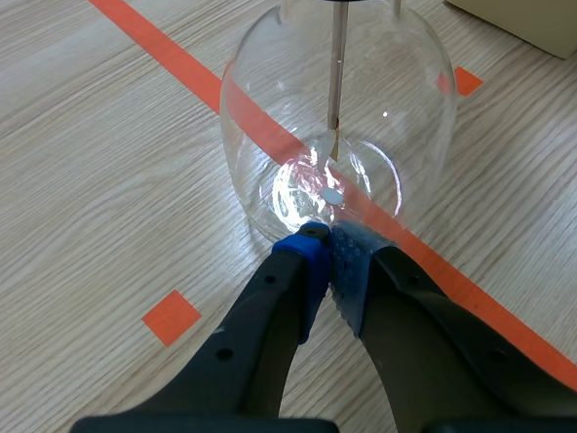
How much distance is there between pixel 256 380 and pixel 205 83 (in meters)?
0.218

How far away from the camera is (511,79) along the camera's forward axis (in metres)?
0.224

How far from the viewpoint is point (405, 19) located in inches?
10.06

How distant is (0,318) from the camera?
0.179 metres

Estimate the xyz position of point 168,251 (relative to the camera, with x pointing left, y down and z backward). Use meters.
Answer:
(0.058, 0.017, -0.188)

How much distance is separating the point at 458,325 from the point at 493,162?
0.154m

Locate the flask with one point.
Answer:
(279, 109)

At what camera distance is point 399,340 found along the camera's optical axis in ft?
0.282

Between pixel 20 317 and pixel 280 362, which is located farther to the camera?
pixel 20 317

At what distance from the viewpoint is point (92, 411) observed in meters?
0.155

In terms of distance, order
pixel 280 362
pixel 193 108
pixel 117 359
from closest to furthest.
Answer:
1. pixel 280 362
2. pixel 117 359
3. pixel 193 108

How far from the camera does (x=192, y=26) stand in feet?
0.902

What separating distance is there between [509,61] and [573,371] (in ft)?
0.591

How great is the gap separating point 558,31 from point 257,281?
246mm

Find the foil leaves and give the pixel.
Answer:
(333, 154)

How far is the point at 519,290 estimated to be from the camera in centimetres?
16.3

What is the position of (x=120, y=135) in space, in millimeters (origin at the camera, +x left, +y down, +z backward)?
(99, -48, -229)

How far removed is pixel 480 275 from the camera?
0.168 meters

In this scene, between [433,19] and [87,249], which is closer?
[87,249]
